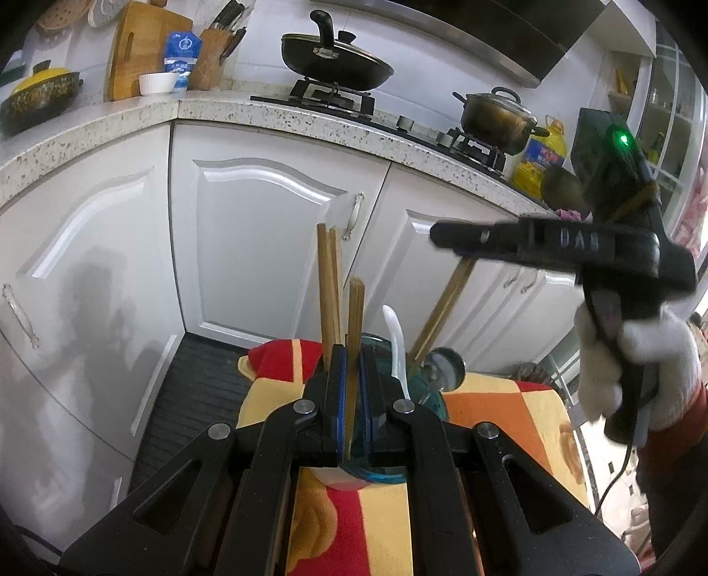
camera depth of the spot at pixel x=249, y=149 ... 0.44 m
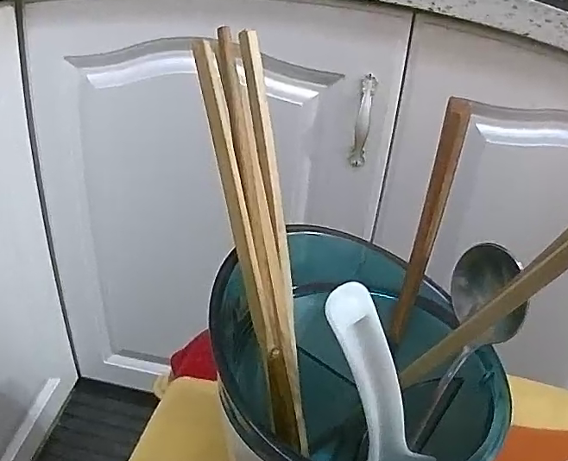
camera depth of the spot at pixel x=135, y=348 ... 0.83 m
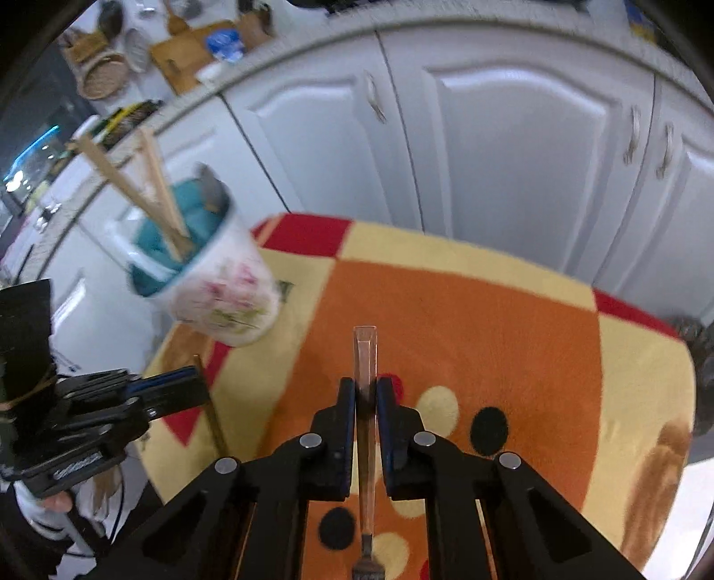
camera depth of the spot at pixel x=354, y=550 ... 0.14 m
